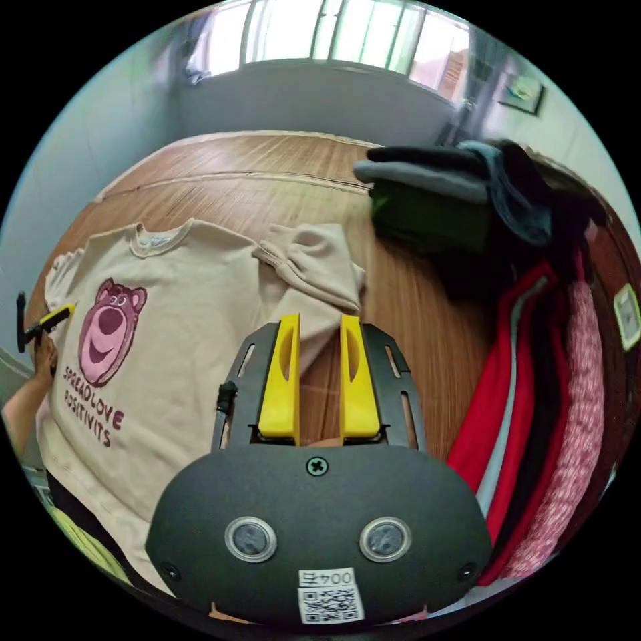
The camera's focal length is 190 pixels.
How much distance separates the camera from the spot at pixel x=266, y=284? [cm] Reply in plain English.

The estimated depth of the spot at pixel x=266, y=284 from the camera is 24.0 centimetres.

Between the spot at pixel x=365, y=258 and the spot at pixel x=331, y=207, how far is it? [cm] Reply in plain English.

The real-world distance between the spot at pixel x=331, y=207 and the spot at pixel x=365, y=258 is approximately 15.0 centimetres.

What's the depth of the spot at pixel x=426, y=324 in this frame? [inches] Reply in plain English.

In camera coordinates, the spot at pixel x=426, y=324 has a depth of 10.0 inches.

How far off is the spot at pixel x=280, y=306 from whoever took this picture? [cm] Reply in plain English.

The range from the camera to the spot at pixel x=280, y=306 is 21.9 centimetres.

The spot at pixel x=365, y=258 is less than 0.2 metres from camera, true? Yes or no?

No

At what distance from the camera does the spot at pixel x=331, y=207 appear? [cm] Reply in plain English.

The spot at pixel x=331, y=207 sits 33.7 centimetres from the camera.

